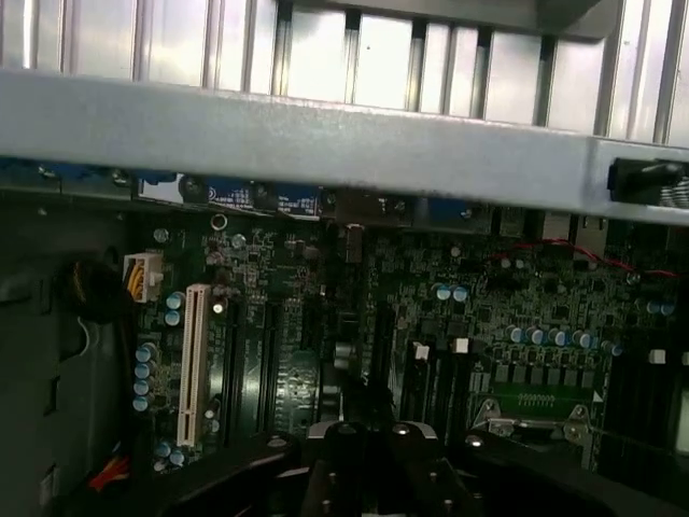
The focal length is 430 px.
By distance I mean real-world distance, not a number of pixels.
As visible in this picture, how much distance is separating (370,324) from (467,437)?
0.136 meters

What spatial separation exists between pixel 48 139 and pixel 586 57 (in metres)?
0.287

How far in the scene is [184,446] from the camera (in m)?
0.230

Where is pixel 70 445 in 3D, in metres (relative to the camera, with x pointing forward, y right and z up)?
(0.189, -0.123, -0.082)

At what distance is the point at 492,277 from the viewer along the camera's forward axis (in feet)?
0.785

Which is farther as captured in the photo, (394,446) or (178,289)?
(178,289)

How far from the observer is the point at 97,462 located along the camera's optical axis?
0.678 feet

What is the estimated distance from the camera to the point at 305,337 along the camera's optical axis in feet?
0.767

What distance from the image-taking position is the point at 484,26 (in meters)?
0.248

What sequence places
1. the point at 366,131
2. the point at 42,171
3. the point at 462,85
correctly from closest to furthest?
the point at 366,131, the point at 42,171, the point at 462,85

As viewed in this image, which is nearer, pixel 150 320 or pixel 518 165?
pixel 518 165

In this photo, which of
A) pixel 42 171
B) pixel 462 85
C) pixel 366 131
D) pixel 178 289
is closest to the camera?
pixel 366 131

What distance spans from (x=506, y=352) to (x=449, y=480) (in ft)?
0.577

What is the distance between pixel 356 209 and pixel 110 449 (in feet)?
0.620

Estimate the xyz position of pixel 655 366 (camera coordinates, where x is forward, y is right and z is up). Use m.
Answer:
(0.243, 0.181, -0.060)

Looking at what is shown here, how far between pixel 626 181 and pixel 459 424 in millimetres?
188

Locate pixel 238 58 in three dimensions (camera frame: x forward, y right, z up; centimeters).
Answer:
(24.1, -6.0, 11.7)

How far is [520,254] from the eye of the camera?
9.39 inches

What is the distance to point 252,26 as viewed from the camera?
240 millimetres

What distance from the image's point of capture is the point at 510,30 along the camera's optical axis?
25.0 cm

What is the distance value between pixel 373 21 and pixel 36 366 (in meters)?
0.240

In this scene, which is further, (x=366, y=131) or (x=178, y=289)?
(x=178, y=289)

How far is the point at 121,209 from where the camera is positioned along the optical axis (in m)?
0.215
